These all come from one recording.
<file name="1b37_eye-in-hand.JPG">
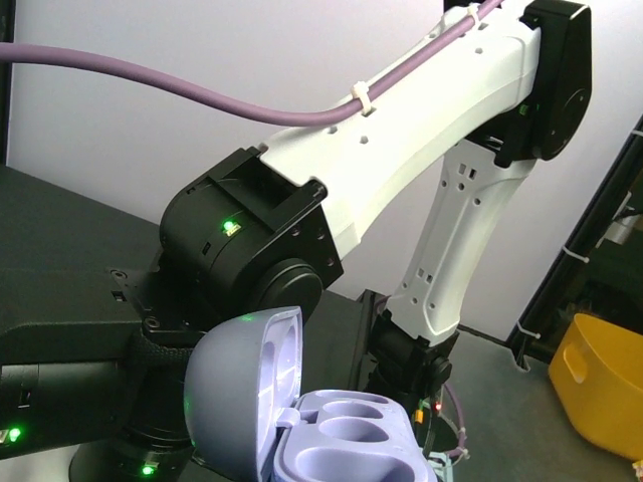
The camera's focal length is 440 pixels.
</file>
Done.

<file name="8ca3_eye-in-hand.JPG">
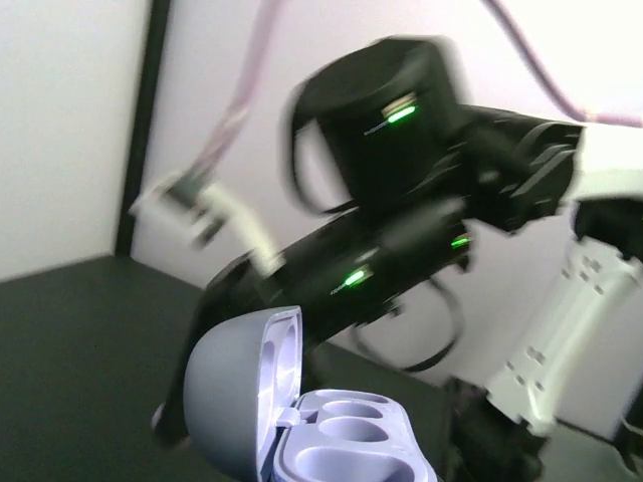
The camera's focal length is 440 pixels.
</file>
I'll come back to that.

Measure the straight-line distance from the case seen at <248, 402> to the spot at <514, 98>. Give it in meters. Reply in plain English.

Straight line: 0.702 meters.

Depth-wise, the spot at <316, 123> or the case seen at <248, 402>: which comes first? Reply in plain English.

Going with the case seen at <248, 402>.

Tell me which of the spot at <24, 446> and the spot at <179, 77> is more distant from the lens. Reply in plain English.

The farther one is the spot at <179, 77>.

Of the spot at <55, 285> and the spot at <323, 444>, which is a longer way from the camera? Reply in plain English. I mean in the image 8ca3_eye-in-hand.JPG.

The spot at <55, 285> lies farther out.

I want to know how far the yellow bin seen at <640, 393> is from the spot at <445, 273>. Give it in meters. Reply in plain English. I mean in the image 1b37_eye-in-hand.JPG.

About 0.377 meters apart.

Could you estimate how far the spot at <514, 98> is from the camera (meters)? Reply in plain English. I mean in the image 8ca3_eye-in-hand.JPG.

The camera is 0.649 meters from the spot at <514, 98>.

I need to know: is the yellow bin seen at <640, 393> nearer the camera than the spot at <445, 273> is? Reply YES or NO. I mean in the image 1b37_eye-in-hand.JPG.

NO.

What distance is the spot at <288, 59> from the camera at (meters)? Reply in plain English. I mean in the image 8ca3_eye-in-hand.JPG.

It's about 0.750 meters away.

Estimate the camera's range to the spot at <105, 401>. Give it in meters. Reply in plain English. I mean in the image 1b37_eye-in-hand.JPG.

It's about 0.179 meters away.

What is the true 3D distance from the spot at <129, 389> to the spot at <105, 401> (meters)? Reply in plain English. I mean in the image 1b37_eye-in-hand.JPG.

Best guess: 0.009 meters.

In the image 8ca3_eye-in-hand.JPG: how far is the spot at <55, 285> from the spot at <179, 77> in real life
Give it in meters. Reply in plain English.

About 0.424 meters.

